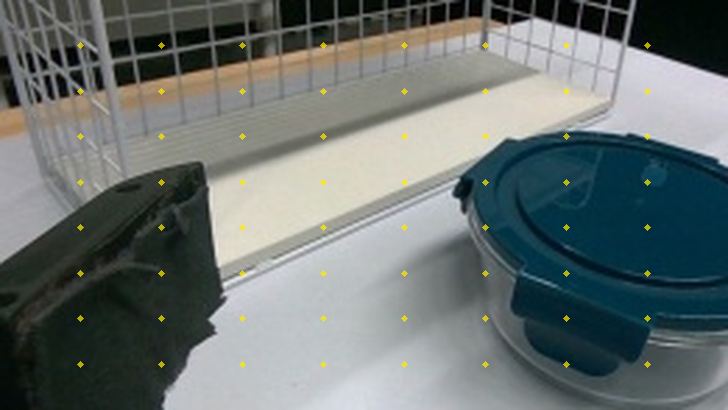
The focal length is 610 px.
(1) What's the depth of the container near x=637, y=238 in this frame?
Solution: The camera depth at the container near x=637, y=238 is 23 cm.
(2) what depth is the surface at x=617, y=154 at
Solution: Along the camera's viewing axis, the surface at x=617, y=154 is 29 cm out.
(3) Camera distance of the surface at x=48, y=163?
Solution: The surface at x=48, y=163 sits 40 cm from the camera.
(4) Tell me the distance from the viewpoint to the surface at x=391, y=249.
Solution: The z-distance from the camera to the surface at x=391, y=249 is 34 cm.
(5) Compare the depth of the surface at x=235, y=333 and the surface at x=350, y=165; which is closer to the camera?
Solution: Comparing how far the surface at x=235, y=333 and the surface at x=350, y=165 are from the camera, the nearer is the surface at x=235, y=333.
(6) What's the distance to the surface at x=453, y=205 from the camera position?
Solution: The camera is separated from the surface at x=453, y=205 by 38 cm.
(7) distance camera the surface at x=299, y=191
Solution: Seen from the camera, the surface at x=299, y=191 lies at a depth of 37 cm.
